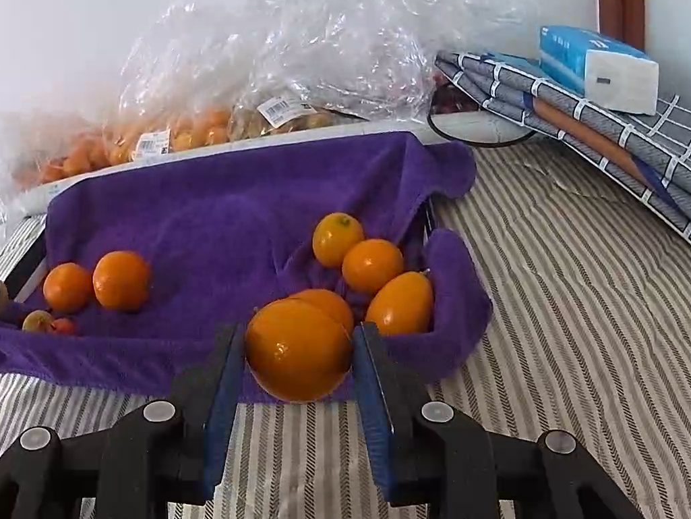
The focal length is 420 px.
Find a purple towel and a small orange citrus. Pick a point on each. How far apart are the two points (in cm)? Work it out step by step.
Purple towel: pixel (224, 226), depth ≈ 32.8 cm
Small orange citrus: pixel (370, 266), depth ≈ 22.2 cm
Gap across the image ≈ 10.0 cm
Depth gap = 32.8 - 22.2 = 10.6 cm
Straight-line distance = sqrt(gap across the image^2 + depth gap^2) = sqrt(10.0^2 + 10.6^2) = 14.6 cm
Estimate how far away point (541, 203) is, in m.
0.28
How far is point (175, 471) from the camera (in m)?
0.07
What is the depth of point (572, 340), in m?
0.18
